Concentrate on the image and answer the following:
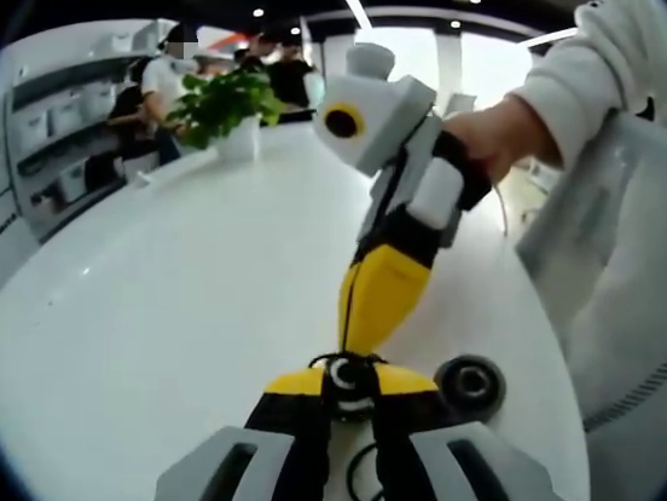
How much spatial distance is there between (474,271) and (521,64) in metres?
5.702

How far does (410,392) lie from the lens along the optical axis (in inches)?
3.13

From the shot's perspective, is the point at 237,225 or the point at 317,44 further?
the point at 317,44

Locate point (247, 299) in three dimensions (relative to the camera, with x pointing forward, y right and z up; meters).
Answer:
(0.202, -0.072, -0.040)

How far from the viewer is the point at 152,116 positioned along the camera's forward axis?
1034mm

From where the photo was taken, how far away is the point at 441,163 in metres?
0.111

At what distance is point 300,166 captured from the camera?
1.848ft

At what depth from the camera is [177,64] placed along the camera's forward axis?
3.348 ft

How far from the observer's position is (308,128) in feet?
4.281

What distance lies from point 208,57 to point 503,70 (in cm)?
494.6

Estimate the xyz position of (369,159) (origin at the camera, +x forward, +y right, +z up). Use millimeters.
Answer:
(168, 24, 63)

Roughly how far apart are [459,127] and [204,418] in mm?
254

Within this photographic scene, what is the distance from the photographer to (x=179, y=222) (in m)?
0.363

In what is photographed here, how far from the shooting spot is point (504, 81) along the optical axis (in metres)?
3.294

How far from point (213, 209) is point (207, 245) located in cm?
12.3

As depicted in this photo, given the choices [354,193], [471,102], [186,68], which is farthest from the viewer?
[186,68]

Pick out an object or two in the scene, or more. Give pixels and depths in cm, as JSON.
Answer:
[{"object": "wheel", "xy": [344, 378], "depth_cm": 11.8}]

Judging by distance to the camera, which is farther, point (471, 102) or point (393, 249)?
point (471, 102)
